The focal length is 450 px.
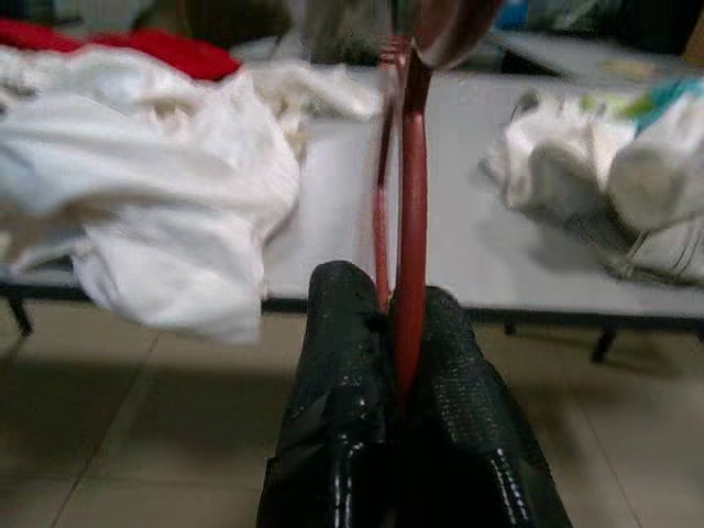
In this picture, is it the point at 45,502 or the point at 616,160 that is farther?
the point at 45,502

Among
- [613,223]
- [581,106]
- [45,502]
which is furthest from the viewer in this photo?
[45,502]

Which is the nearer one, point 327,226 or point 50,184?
point 50,184

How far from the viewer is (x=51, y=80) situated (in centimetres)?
37.2

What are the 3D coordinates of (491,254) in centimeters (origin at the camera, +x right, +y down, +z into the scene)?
(9.8, -0.6, 31.6)

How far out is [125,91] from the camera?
334 mm

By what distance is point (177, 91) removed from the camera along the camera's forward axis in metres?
0.356

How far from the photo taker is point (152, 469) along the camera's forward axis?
88.8 cm

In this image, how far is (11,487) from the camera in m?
0.858

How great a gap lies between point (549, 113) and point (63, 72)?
1.473 ft

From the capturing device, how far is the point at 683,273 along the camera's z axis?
27.7 cm

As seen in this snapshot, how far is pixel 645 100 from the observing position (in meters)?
0.369

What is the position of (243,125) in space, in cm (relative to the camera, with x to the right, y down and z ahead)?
(-9.9, -12.4, 39.9)

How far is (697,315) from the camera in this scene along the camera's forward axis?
264 mm

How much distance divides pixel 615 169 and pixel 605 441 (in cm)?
94.6

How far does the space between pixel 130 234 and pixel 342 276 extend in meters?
0.228

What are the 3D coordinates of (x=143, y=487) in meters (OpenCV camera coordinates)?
(-0.409, 0.438, 0.860)

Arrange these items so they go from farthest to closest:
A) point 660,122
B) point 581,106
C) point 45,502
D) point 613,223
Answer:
1. point 45,502
2. point 581,106
3. point 613,223
4. point 660,122

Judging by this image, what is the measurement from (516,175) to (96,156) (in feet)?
1.021

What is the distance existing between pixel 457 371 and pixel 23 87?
1.462 feet

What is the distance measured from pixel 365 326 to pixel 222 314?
19.3 centimetres

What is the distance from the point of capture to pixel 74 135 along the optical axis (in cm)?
25.2
